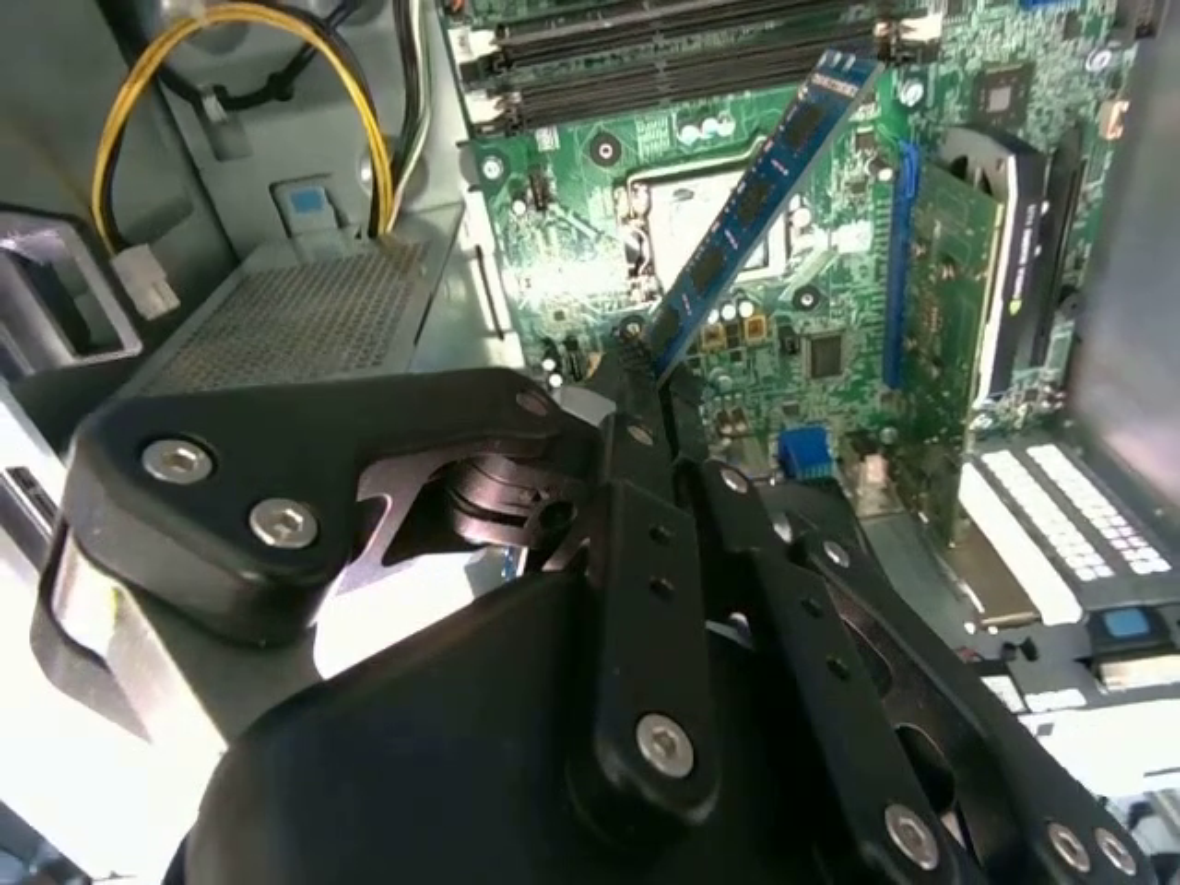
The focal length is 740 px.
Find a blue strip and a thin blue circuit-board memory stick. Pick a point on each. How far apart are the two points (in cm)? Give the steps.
Blue strip: at (911, 161), depth ≈ 26.7 cm
Thin blue circuit-board memory stick: at (841, 78), depth ≈ 13.9 cm
Gap across the image ≈ 7.8 cm
Depth gap = 26.7 − 13.9 = 12.8 cm
Total distance = √(gap across the image² + depth gap²) = √(7.8² + 12.8²) = 15.0 cm
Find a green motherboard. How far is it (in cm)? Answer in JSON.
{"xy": [613, 142], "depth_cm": 27.1}
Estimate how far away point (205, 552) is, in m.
0.066
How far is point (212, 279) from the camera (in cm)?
28.5
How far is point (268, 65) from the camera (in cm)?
26.2
